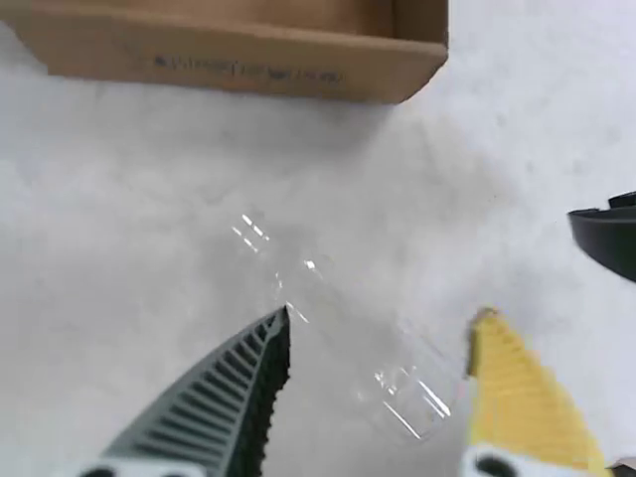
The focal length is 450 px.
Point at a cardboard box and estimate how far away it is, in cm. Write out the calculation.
Pixel: (238, 65)
Opposite edges: (32, 52), (447, 52)
Span in pixels = 447 - 32 = 415 px
Real span: about 15.6 cm
Depth = focal length * real span / span in pixels = 450 * 15.6 / 415 = 16.9 cm
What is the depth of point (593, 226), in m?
0.163
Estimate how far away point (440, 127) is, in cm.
22.0
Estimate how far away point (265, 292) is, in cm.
19.9
